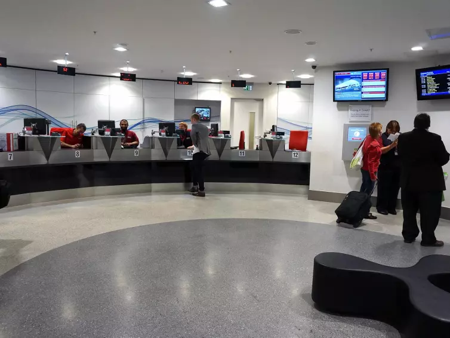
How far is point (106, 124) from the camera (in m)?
7.77
